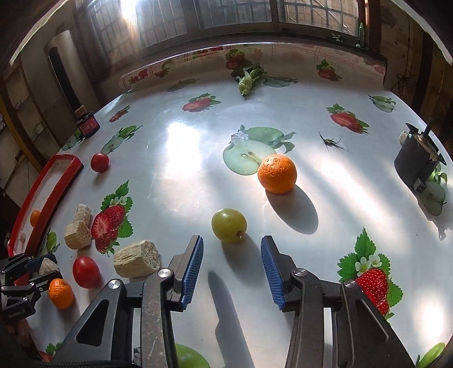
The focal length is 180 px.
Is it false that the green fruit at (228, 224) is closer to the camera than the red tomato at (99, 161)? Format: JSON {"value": "no"}
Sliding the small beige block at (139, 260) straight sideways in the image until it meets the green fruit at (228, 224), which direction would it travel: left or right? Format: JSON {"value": "right"}
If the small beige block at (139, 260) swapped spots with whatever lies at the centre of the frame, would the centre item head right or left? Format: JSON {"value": "left"}
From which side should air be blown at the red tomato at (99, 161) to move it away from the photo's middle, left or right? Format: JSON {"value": "right"}
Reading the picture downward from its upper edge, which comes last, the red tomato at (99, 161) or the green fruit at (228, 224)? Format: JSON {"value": "the green fruit"}
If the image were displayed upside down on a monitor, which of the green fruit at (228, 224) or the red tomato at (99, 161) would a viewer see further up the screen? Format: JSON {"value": "the green fruit"}
